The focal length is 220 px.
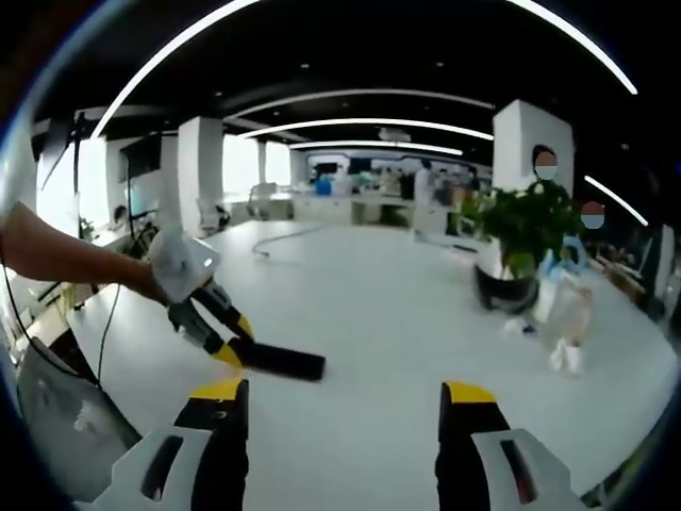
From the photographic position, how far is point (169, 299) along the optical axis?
192 mm

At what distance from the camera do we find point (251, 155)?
210.92 inches

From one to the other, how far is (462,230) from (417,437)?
2703 mm

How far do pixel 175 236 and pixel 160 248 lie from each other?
0.75 inches

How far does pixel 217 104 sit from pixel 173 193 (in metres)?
2.135

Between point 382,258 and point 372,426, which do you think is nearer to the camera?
point 372,426

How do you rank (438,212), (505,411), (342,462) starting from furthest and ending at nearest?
1. (438,212)
2. (505,411)
3. (342,462)

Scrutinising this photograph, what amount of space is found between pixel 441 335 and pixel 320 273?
1.133 ft

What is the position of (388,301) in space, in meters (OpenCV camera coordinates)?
(0.097, 0.055, 0.463)

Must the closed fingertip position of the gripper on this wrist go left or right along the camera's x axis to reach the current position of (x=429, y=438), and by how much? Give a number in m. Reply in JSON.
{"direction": "right", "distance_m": 0.084}

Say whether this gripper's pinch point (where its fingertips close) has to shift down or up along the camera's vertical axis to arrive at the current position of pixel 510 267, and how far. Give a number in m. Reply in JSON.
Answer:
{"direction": "up", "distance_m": 0.075}

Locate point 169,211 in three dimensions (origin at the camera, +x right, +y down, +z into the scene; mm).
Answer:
(-3781, -1413, 3718)

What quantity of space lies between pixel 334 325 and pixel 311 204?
2.725m

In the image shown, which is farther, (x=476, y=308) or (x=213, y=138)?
(x=213, y=138)

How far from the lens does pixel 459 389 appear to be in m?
0.087

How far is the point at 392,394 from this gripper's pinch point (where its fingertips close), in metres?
0.163

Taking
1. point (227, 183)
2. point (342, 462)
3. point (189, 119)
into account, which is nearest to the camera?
point (342, 462)

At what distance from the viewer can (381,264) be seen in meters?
0.654

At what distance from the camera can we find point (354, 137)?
5.434m

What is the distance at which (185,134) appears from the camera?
3.061m

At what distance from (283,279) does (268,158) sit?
652.5 cm

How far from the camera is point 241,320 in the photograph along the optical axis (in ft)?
0.988

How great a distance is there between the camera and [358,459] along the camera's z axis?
17.1 cm

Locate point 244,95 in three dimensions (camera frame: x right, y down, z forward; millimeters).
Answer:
(-1746, -3210, 2752)

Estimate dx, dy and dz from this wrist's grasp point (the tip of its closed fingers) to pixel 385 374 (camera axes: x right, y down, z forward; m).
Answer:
(0.048, 0.079, 0.156)

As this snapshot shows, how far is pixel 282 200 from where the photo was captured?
309.6 cm

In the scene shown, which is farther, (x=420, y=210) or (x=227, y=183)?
(x=227, y=183)
